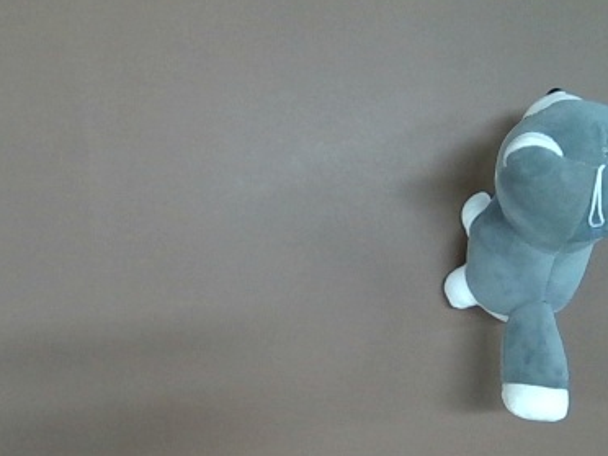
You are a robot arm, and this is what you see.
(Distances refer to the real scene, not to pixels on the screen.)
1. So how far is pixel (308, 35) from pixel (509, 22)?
~19.1cm.
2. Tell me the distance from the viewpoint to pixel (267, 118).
~61.5cm.
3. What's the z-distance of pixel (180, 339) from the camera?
~60.7cm.
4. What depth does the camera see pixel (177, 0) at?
~60.5cm.
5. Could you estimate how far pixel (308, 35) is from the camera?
~61.8cm.
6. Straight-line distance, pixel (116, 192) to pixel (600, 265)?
~47.9cm.
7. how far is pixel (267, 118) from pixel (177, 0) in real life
~13.7cm.
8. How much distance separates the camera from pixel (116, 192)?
~60.0cm.
